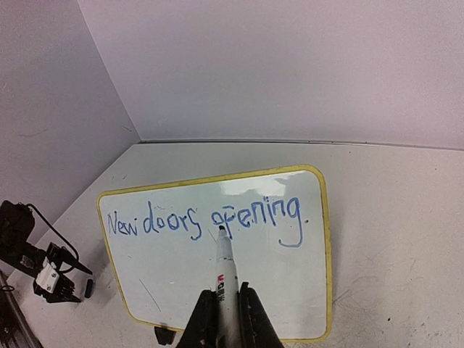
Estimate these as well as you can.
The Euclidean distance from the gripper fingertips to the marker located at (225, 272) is 13mm.
